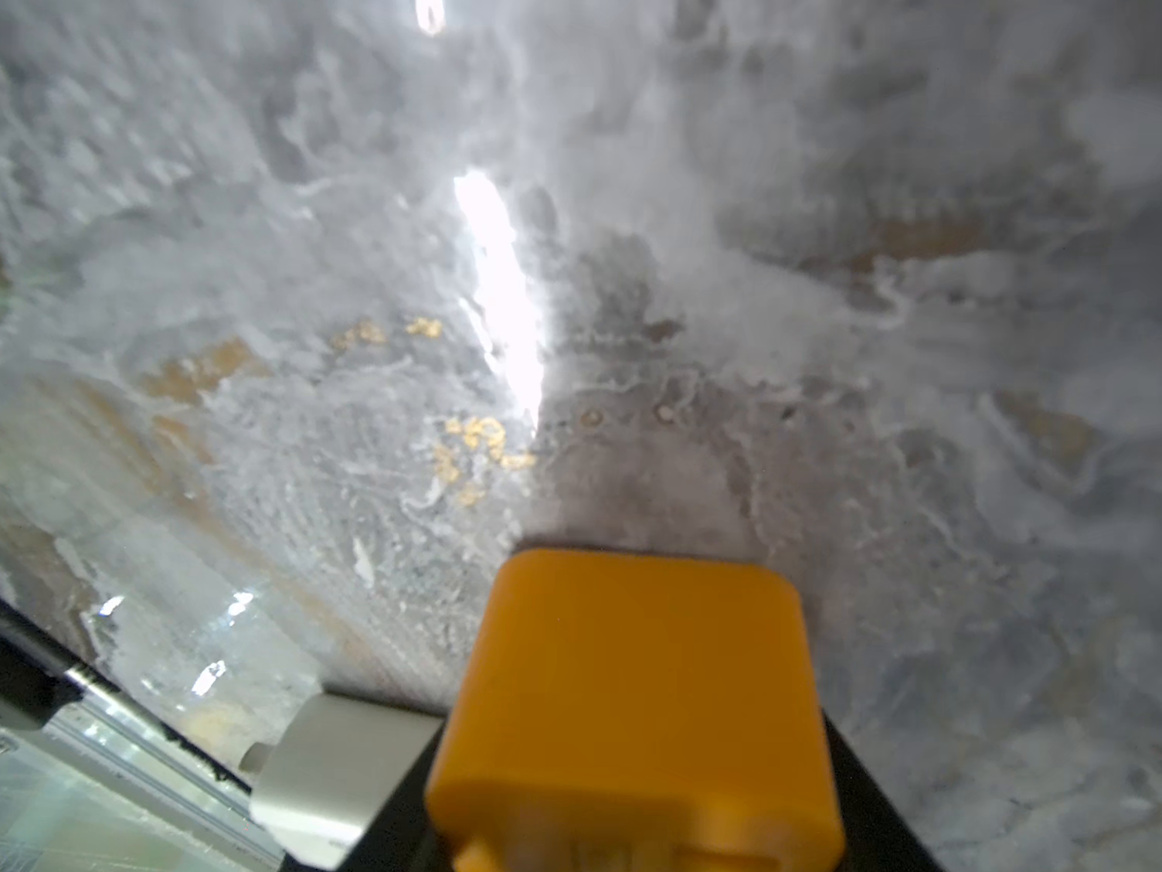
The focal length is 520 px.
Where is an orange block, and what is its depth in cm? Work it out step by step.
Location: (630, 787)
Edge pixels: (443, 738), (825, 738)
Size in pixels = 825 - 443 = 382 px
Real size ≈ 4.5 cm
Depth = focal length * real size / size in pixels = 520 * 4.5 / 382 = 6.1 cm
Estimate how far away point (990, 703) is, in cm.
8.3
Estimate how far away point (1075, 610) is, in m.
0.068
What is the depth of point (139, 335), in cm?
6.9
